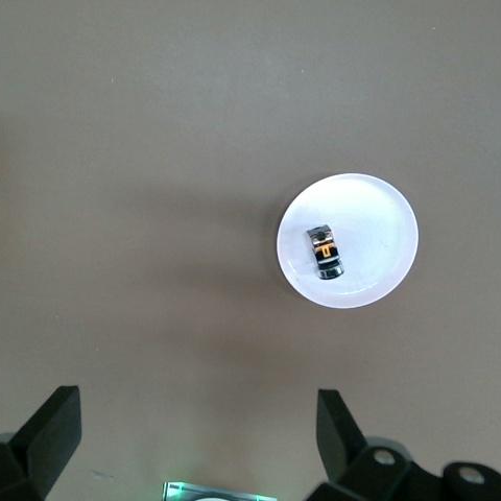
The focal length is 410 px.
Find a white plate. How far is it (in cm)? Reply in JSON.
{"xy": [368, 216], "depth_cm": 53.8}
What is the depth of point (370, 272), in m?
0.56
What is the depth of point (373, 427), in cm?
63.8
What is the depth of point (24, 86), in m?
0.52
